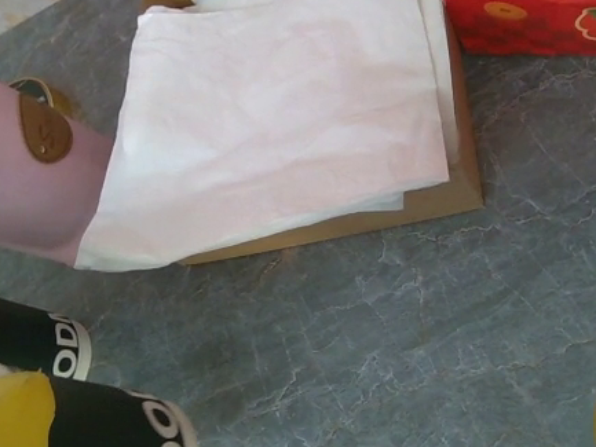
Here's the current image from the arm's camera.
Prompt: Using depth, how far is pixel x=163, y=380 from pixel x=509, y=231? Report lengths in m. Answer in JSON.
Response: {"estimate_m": 0.235}

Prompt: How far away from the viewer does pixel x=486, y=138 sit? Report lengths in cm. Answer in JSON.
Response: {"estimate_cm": 28.7}

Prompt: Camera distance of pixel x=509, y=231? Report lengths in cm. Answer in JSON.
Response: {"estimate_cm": 26.7}

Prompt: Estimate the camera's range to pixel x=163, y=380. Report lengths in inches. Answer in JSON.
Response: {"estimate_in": 14.1}

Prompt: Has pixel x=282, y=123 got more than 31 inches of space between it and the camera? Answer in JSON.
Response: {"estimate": false}

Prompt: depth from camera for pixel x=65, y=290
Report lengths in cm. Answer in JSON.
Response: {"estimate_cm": 43.4}

